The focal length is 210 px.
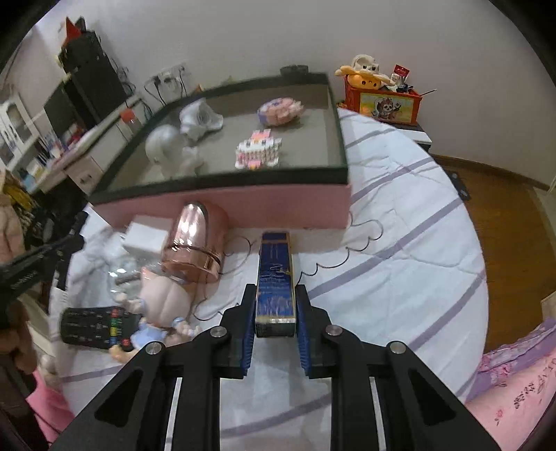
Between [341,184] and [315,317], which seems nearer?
[315,317]

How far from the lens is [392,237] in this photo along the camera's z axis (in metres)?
0.149

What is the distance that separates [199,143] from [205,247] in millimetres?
201

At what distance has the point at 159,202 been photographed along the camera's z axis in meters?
0.164

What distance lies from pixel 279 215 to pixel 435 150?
4.805 feet

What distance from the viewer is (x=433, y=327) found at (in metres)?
0.106

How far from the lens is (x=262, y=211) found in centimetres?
15.9

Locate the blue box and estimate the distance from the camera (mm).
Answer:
(275, 278), 110 mm

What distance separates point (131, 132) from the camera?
82.1cm

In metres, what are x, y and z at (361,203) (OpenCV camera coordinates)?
(0.074, -0.030, 0.171)

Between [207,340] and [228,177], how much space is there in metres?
0.103

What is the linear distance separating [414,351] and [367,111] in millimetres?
931

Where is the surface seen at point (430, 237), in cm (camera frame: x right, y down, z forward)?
(12.7, -0.1, 14.0)

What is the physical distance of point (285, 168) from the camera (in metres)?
0.126

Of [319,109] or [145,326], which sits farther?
[319,109]

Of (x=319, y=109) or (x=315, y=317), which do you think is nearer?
(x=315, y=317)

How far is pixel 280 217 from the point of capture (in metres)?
0.162

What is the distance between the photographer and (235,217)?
0.553ft
